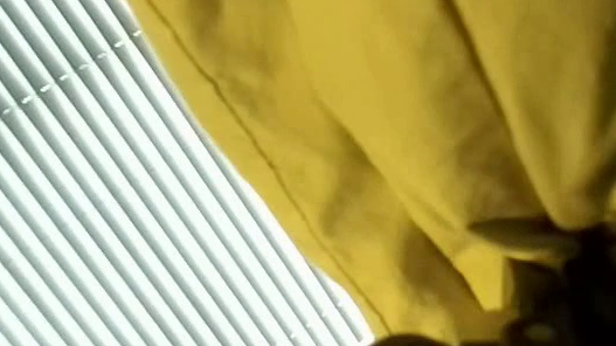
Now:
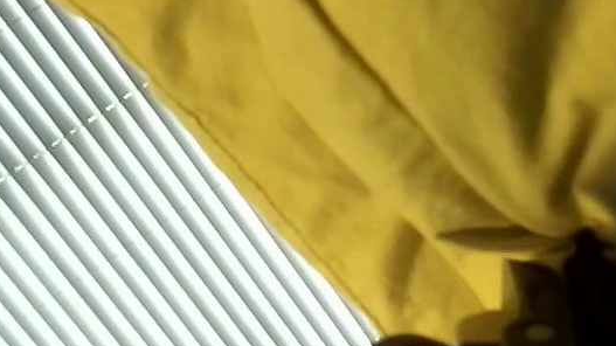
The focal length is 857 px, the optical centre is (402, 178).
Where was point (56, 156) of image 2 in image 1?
out of view
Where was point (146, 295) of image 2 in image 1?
[80, 276]
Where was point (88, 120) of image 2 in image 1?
[24, 101]
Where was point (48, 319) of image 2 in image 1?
out of view
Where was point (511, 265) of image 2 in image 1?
moved
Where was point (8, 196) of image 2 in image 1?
out of view
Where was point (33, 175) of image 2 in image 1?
out of view
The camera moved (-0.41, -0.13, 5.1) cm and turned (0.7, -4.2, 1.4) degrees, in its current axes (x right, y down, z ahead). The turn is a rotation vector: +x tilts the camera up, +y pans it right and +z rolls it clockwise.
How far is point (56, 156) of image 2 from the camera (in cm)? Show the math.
Same point in image 1: out of view, so can't triangulate
Depth ~ 162.8 cm
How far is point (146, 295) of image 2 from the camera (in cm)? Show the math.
Same point in image 1: (80, 276)
Lens distortion: small
Corrected for the turn = (80, 276) rotated by (-0.7, 4.2, -1.4) degrees = (152, 291)
Parallax in x = 152 - 146 = 6 px, too small to triangulate
Depth ~ 170.7 cm
